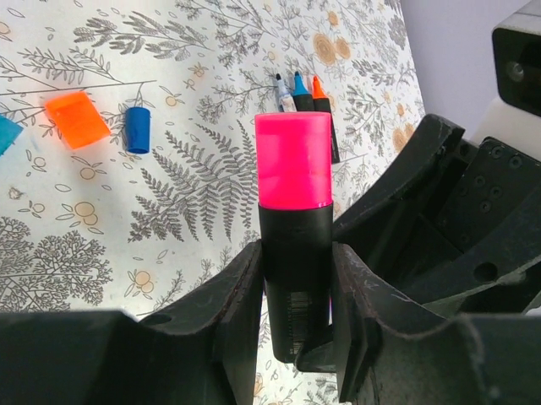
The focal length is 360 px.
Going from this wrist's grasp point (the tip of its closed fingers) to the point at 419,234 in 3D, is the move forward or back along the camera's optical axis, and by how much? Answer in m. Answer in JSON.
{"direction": "forward", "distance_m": 0.034}

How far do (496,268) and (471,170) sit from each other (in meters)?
0.056

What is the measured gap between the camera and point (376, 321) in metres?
0.070

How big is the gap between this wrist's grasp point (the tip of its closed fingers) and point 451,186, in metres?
0.089

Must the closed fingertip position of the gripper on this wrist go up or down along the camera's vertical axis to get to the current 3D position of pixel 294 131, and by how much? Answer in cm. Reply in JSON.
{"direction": "up", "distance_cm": 4.3}

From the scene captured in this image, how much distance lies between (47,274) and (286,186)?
0.595ft

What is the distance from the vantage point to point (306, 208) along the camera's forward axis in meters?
0.126

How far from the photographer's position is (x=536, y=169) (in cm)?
13.8

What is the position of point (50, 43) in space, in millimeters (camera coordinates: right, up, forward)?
(-143, 104, 251)

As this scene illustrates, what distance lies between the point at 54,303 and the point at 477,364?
0.821 ft

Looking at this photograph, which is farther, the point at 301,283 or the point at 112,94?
the point at 112,94

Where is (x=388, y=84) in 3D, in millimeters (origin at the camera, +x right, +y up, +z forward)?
(177, 177, 531)

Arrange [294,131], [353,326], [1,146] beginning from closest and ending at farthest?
[353,326], [294,131], [1,146]

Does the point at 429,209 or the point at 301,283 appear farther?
the point at 429,209

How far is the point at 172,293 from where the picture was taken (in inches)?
10.85

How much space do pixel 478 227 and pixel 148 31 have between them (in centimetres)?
27.8

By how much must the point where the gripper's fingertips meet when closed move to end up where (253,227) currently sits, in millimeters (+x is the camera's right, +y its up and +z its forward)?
(-28, -2, 184)

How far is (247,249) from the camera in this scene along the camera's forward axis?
13.3 cm

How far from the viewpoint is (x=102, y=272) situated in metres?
0.249

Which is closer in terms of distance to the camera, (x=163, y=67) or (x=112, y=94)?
(x=112, y=94)

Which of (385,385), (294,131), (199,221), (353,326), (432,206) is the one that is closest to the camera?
(385,385)

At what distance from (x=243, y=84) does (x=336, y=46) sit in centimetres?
17.7

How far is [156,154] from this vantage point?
0.285m

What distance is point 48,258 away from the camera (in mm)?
231

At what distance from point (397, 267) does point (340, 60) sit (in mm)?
346

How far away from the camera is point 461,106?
57.7 centimetres

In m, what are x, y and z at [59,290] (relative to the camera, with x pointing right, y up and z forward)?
(-0.127, -0.054, 0.232)
